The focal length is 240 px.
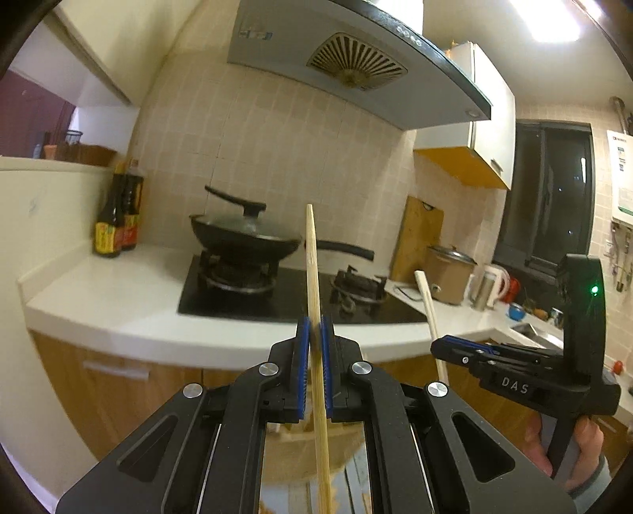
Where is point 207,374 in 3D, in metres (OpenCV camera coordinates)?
(-0.197, 0.204, 0.376)

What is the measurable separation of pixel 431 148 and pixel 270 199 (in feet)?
2.662

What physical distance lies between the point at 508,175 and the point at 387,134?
739 millimetres

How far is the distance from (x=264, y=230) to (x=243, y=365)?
314 mm

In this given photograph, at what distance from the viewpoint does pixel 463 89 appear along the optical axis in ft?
1.758

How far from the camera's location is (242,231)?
0.512 metres

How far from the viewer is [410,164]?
1.127 meters

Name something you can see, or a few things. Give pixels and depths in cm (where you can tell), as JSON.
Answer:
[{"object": "single bamboo chopstick", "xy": [315, 277]}, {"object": "lidded black wok", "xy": [245, 233], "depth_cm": 51.2}, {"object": "tan rice cooker", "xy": [451, 273], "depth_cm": 97.4}, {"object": "white worktop", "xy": [119, 293], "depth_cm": 38.6}, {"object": "wooden cutting board", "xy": [419, 237], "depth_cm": 123.8}, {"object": "range hood", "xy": [348, 63], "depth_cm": 63.5}]

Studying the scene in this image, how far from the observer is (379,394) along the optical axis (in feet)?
0.212

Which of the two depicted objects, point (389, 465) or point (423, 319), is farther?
point (423, 319)

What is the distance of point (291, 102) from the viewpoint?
82.7 cm

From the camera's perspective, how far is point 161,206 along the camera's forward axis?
2.470 feet

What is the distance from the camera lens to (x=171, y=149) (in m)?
0.710

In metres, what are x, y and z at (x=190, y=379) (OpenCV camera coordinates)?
(-0.232, 0.216, 0.367)

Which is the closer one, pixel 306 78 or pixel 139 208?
pixel 139 208

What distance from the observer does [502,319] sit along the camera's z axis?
3.127 feet

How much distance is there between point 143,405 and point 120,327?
19.2 centimetres

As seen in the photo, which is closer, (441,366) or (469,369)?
(469,369)
